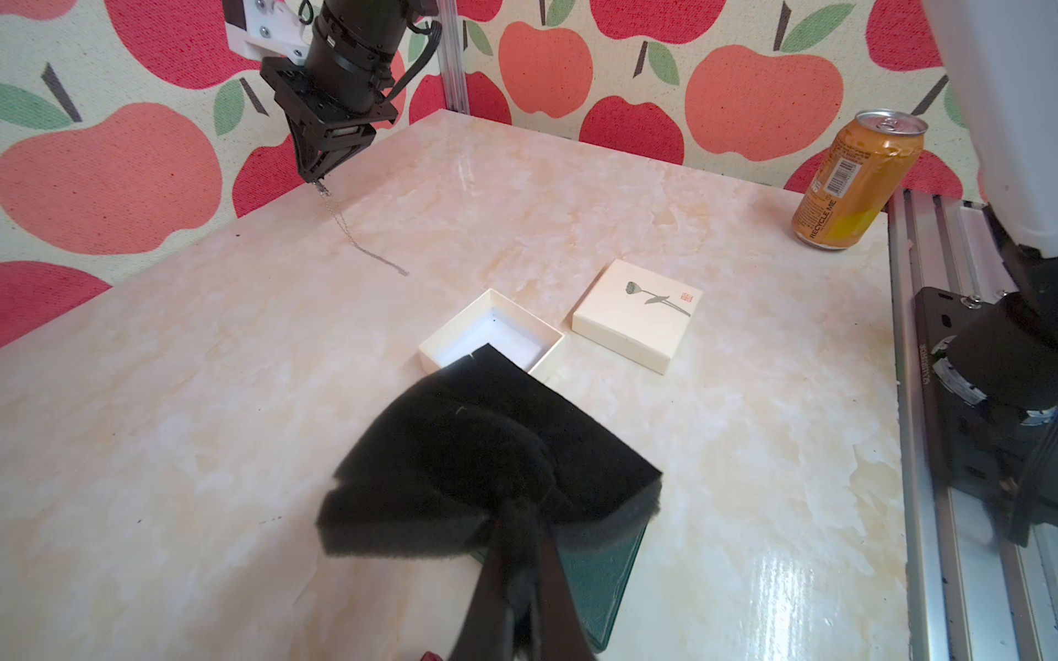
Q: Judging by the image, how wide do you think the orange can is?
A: 0.067 meters
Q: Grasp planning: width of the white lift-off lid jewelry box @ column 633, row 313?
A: 0.087 meters
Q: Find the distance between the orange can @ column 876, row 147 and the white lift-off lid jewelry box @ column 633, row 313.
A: 0.256 meters
